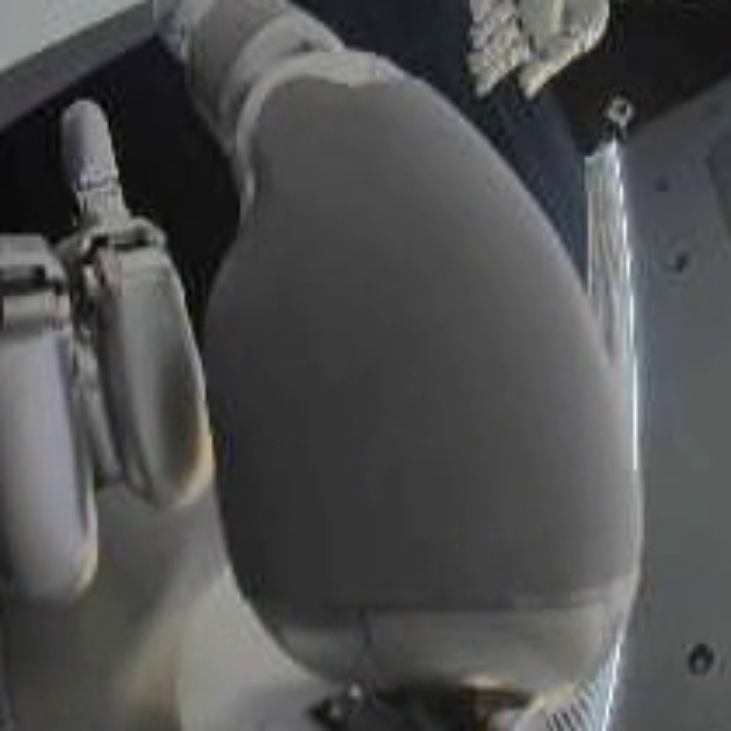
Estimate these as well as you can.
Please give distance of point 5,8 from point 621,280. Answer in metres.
2.247
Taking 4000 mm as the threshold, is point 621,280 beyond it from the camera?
no
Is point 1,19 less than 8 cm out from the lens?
no
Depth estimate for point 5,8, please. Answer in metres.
0.101
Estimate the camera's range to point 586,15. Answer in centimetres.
35.6
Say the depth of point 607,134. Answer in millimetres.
2551
